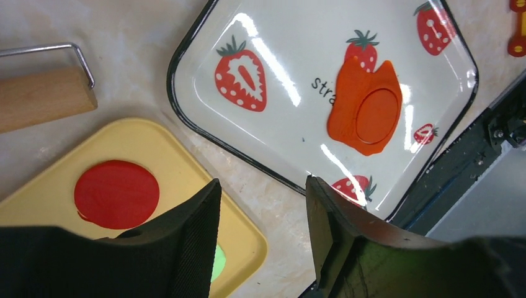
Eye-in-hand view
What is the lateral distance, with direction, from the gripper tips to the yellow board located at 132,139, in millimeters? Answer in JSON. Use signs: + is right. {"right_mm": -110}
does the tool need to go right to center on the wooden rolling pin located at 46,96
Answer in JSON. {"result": false}
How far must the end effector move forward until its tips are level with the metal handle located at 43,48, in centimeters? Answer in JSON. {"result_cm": 7.7}
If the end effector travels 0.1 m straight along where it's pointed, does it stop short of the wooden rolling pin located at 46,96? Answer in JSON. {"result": false}
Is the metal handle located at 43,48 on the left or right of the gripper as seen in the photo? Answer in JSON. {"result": "left"}
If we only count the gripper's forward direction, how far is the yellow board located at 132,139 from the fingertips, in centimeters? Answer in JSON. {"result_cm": 6.4}
